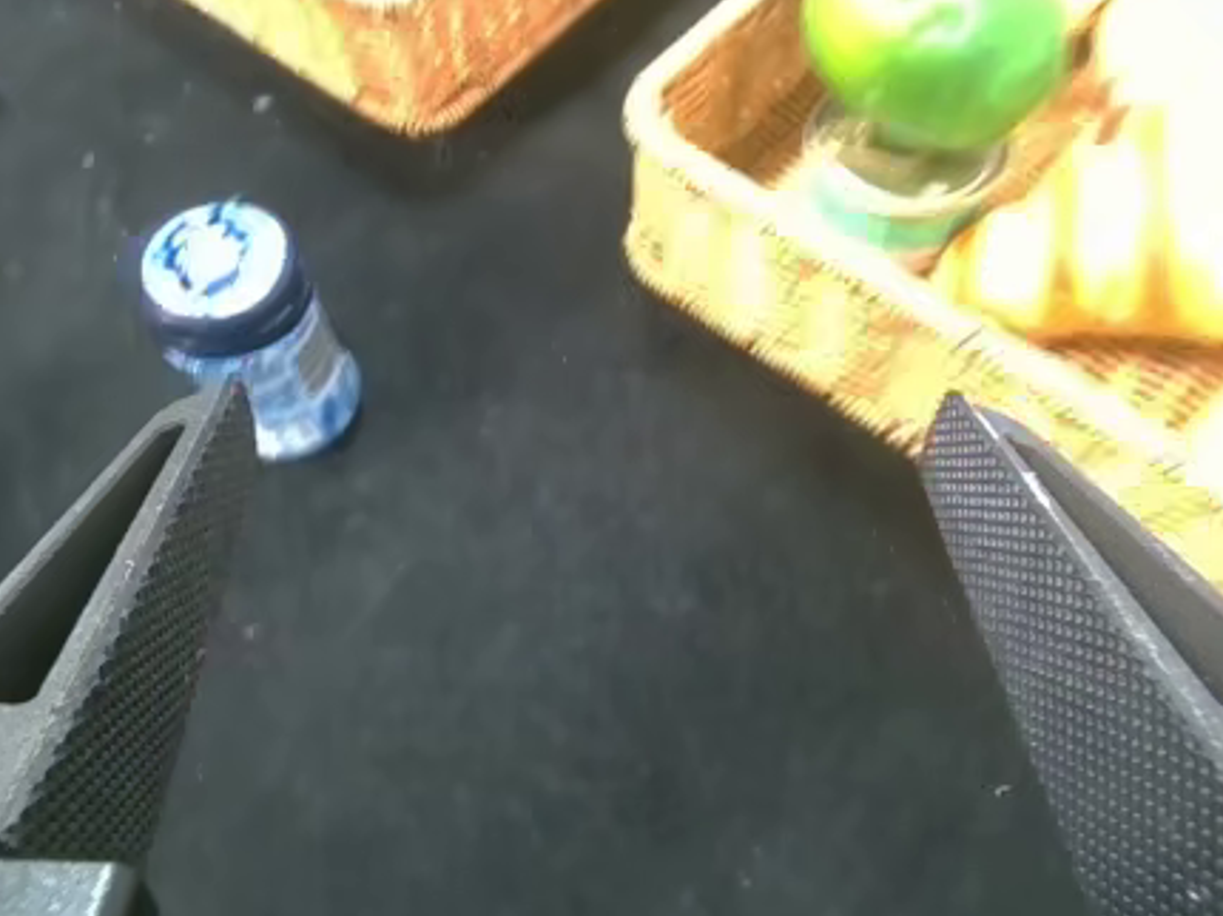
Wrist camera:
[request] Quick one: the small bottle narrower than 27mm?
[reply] nope
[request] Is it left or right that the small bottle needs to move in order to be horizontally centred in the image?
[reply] right
